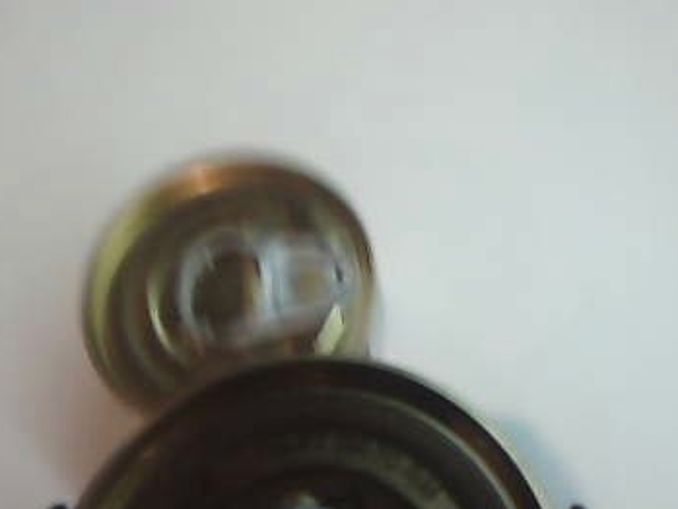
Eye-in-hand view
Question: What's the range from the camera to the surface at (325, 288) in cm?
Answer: 16.6 cm

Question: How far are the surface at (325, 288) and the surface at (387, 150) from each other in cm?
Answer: 6.7 cm

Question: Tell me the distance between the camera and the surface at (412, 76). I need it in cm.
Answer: 23.2 cm

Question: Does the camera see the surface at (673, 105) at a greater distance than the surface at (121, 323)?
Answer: yes

